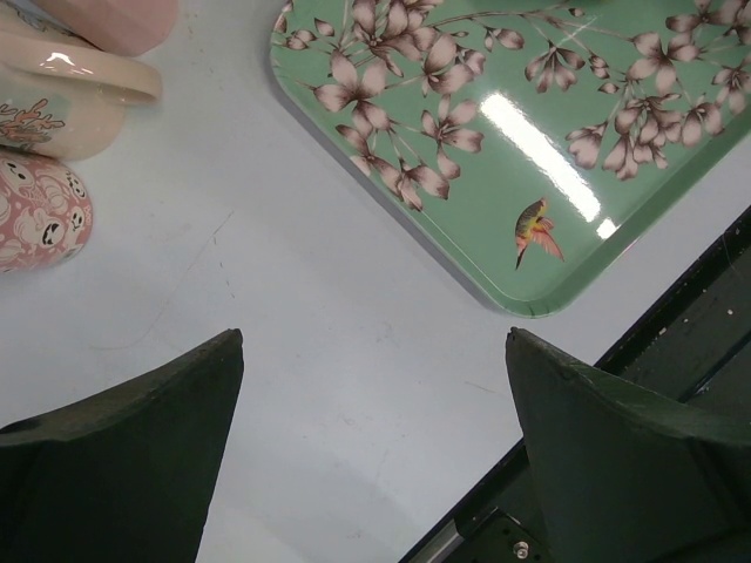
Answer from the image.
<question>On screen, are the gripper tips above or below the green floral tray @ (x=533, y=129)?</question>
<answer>In the shot, the gripper tips are below the green floral tray @ (x=533, y=129).</answer>
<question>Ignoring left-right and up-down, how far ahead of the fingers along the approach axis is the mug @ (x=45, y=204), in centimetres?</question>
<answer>15 centimeters.</answer>
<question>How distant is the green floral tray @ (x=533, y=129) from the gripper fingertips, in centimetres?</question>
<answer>About 27 centimeters straight-line.</answer>
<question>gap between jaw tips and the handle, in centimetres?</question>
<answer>Approximately 26 centimeters.</answer>
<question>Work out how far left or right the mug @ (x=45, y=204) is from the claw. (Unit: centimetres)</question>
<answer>22 centimeters left, more or less.</answer>
